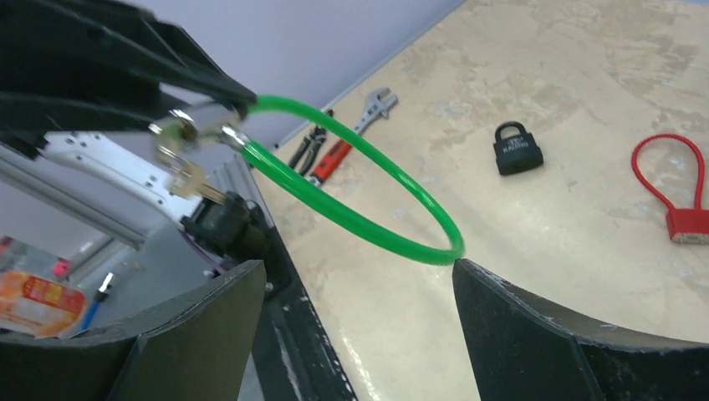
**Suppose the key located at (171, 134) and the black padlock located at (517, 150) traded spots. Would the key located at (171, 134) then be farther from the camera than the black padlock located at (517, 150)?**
yes

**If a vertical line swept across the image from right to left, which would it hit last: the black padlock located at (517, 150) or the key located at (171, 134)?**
the key

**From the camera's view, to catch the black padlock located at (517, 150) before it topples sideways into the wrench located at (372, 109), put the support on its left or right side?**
left

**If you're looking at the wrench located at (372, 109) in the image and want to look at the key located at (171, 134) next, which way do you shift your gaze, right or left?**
left

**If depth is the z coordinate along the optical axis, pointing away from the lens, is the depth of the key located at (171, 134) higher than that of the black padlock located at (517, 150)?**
no

